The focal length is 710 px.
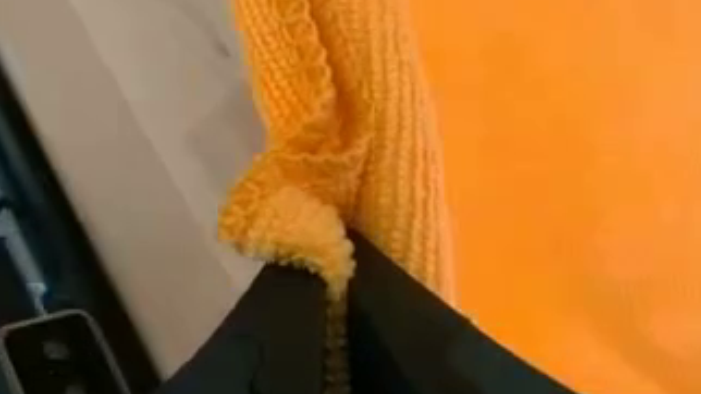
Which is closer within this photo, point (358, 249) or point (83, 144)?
point (358, 249)

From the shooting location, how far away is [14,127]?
287mm

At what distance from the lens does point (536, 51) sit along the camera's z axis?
214 mm

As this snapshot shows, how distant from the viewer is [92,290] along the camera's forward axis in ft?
0.881

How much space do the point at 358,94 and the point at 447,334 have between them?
43 millimetres

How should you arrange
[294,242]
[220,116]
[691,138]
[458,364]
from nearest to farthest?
1. [458,364]
2. [294,242]
3. [691,138]
4. [220,116]

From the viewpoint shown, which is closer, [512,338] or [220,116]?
[512,338]

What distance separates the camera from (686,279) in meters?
0.202

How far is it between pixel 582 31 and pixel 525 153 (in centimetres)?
3.9

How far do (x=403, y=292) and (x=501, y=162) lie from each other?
0.469 ft

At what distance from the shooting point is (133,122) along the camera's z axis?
0.881 feet

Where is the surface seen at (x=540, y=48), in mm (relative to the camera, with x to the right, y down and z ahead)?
(56, -44, 214)

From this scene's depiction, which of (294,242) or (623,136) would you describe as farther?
(623,136)

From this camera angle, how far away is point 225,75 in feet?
0.832

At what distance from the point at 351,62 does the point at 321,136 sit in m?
0.012

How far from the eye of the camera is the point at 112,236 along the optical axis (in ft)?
0.902

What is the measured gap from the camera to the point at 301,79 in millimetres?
104

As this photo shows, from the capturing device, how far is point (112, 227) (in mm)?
275

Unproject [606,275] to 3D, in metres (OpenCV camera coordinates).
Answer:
(0.071, 0.022, 0.209)

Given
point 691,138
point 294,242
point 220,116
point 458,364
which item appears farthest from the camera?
point 220,116

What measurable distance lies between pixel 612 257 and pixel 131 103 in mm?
179

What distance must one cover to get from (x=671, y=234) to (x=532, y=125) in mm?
47

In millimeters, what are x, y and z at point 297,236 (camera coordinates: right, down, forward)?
(-7, 5, 89)
